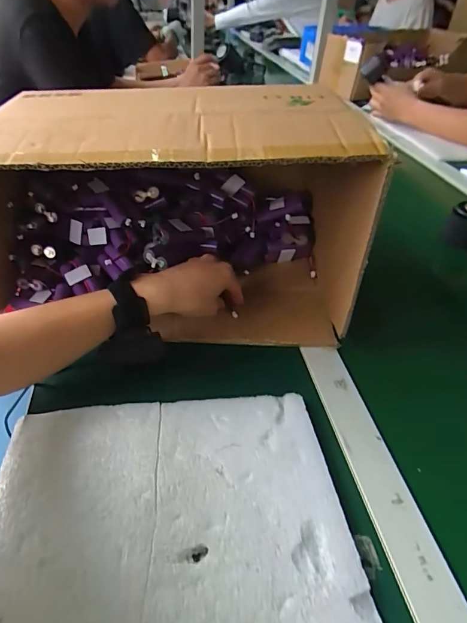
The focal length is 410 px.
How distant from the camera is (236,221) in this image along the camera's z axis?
0.590 meters

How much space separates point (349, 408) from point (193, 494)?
17.9 centimetres

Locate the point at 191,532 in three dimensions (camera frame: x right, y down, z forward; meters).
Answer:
(-0.034, 0.170, 0.310)

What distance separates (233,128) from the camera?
1.400 feet

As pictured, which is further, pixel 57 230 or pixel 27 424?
pixel 57 230

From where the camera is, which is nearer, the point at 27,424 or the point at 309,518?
the point at 309,518

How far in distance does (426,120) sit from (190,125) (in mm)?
912

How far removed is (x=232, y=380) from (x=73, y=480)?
181 mm

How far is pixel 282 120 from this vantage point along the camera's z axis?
44.1 cm

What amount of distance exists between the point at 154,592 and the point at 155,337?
24.6 cm

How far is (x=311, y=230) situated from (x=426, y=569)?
16.03 inches

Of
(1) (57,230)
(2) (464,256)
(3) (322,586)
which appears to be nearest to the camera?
(3) (322,586)

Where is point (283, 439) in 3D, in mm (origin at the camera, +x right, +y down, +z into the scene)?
(42, 115, 375)

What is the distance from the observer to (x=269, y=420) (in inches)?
15.41

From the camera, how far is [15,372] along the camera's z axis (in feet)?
1.189

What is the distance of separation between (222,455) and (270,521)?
6.6 centimetres

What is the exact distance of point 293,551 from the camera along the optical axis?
0.307 metres

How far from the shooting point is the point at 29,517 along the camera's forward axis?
30.0cm

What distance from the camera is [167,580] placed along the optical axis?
28.2 centimetres

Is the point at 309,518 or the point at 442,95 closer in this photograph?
the point at 309,518

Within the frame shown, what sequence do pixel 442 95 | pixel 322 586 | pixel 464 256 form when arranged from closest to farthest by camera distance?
pixel 322 586
pixel 464 256
pixel 442 95

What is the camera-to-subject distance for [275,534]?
314mm

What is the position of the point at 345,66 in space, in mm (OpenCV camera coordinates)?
(359, -811, 1430)
